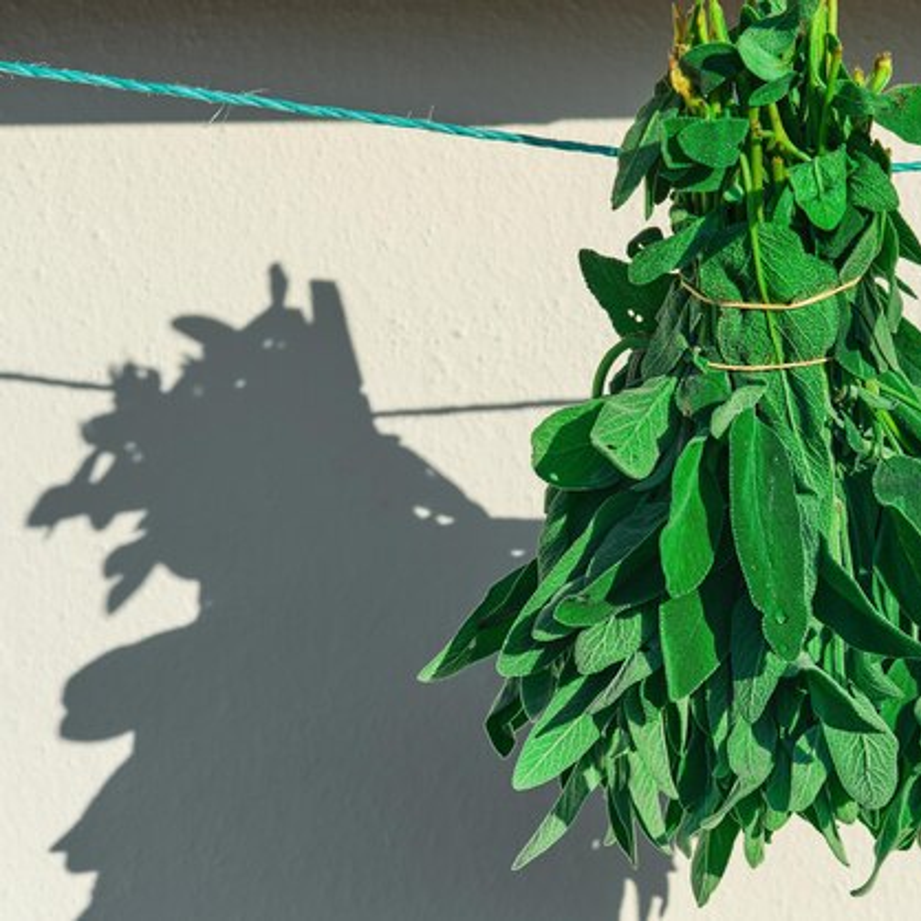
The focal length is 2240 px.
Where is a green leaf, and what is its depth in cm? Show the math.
Location: (770, 534)
Edge pixels: (745, 413), (792, 659)
Size in pixels = √((792 − 745)² + (659 − 413)²) = 250 px
Real size ≈ 7.5 cm
Distance = focal length × real size ÷ size in pixels = 2240 × 7.5 ÷ 250 = 67.2 cm
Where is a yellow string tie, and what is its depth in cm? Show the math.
Location: (767, 307)
Edge pixels: (681, 287), (860, 283)
Size in pixels = √((860 − 681)² + (287 − 283)²) = 179 px
Real size ≈ 5.5 cm
Distance = focal length × real size ÷ size in pixels = 2240 × 5.5 ÷ 179 = 68.8 cm
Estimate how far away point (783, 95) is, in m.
0.69
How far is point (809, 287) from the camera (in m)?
0.69
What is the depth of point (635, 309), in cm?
76.1
